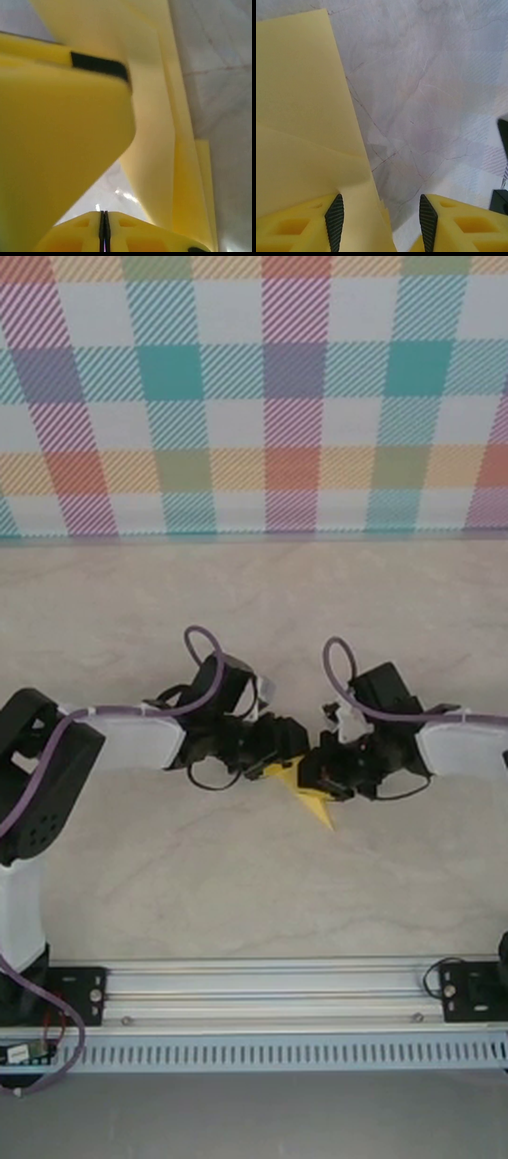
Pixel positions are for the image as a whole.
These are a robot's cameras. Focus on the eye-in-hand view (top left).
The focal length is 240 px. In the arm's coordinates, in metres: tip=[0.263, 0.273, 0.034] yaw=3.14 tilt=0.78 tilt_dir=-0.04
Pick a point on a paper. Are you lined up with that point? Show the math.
Paper: pixel (163, 110)
Where the gripper would land if lowered straight down: (138, 195)
Offset right in the image ≈ 0.007 m
Offset up in the image ≈ 0.042 m
Image right, in the arm's axes = (cos(yaw), sin(yaw)) = (cos(3.14), sin(3.14)) = (-1.000, 0.002)
Image up, in the arm's axes = (-sin(yaw), cos(yaw)) = (-0.002, -1.000)
Move = offset right × image right + offset up × image up = 0.007 × (-1.000, 0.002) + 0.042 × (-0.002, -1.000) = (-0.007, -0.042) m
New position = tip + move = (0.263, 0.273) + (-0.007, -0.042) = (0.256, 0.231) m
Distance to move = √((-0.007)² + (-0.042)²) = 0.043 m
Lined up (within 0.02 m)? 0.043 ≥ 0.02, so no
